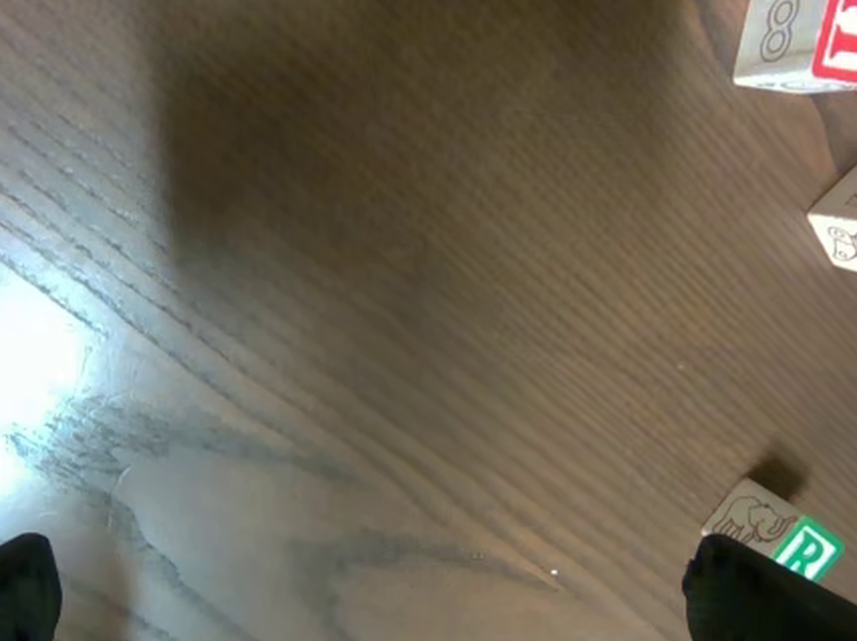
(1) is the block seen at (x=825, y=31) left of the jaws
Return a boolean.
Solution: false
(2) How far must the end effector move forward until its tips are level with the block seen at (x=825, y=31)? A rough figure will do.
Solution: 14 cm
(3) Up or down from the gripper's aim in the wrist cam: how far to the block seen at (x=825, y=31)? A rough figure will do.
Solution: up 7 cm
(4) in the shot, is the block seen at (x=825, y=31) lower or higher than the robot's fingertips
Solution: higher
